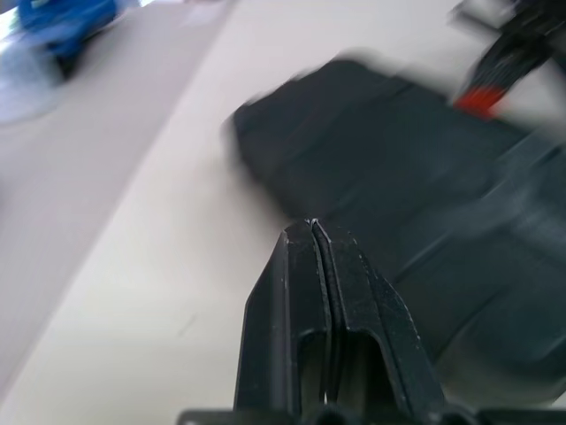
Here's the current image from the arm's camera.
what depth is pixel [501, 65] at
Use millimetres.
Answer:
about 243 millimetres
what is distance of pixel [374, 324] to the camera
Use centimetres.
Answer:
about 6.0 centimetres
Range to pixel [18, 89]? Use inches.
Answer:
about 15.3 inches
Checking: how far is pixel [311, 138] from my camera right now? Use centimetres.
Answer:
about 22.2 centimetres
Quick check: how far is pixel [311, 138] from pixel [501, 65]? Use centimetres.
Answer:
about 15.0 centimetres
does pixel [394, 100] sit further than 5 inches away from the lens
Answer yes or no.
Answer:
yes
